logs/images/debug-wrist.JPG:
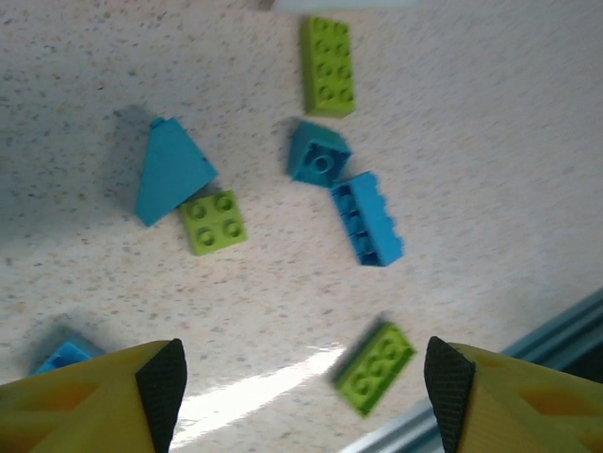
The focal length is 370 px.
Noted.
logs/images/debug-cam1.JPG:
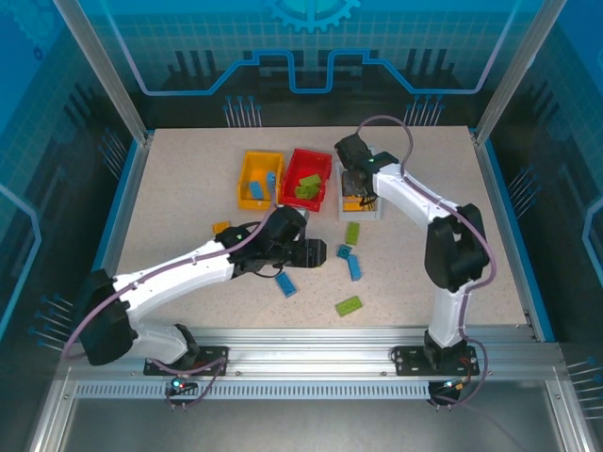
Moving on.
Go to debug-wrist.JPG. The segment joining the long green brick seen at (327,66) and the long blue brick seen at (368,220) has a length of 4.2 in.
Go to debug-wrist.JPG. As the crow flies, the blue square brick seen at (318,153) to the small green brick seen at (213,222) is 3.2 in.
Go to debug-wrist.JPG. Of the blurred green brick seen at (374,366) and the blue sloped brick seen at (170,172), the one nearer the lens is the blue sloped brick.
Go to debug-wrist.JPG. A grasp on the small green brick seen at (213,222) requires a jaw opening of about 1.3 in.
